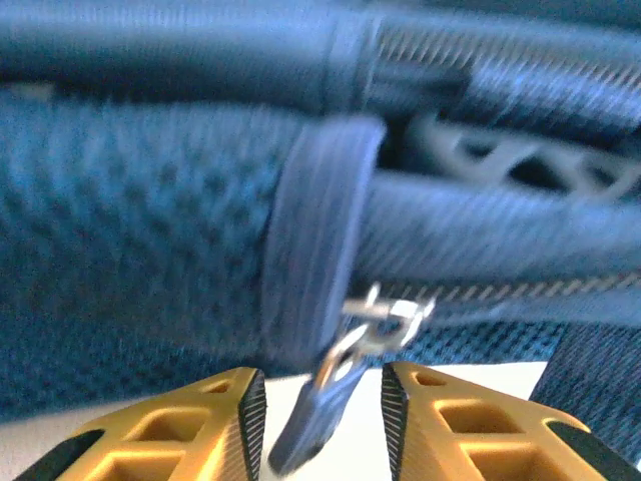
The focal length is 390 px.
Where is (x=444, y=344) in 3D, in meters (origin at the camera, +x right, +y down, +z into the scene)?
(0.041, 0.034, 0.126)

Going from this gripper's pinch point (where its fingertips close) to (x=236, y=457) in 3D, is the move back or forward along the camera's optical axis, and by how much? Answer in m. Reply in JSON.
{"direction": "back", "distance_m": 0.025}

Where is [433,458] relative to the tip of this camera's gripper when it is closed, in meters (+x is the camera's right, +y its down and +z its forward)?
(0.016, -0.003, -0.039)

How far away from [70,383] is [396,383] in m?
0.098

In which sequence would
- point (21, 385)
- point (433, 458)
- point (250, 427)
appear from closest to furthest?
1. point (433, 458)
2. point (250, 427)
3. point (21, 385)

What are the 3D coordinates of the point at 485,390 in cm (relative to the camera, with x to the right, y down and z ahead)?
(3.2, 2.9, 7.3)

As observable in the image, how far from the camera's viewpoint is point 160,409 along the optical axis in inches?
2.78

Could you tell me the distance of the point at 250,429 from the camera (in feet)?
0.261

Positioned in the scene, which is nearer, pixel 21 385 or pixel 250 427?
pixel 250 427

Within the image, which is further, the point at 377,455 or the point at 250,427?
the point at 377,455

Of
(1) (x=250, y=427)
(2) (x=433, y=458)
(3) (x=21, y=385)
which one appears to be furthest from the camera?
(3) (x=21, y=385)

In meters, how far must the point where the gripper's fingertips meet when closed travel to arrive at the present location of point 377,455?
0.063

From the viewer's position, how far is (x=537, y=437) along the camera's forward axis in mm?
58

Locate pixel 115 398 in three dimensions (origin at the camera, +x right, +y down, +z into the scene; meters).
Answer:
(-0.062, 0.049, 0.119)

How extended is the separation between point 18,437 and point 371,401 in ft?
0.357

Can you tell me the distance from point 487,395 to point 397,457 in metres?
0.022

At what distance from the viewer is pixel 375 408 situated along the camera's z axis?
0.463ft

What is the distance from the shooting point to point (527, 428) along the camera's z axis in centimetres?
6.0

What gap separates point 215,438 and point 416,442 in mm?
32

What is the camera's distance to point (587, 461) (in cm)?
5.3

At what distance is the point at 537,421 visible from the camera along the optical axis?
0.062 metres

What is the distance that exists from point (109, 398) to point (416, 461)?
9.9cm

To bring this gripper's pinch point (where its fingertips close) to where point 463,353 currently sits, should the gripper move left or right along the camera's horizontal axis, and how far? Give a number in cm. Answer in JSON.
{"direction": "right", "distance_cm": 4.8}

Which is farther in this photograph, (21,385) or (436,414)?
(21,385)

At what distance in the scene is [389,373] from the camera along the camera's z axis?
0.083 meters

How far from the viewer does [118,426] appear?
0.212ft
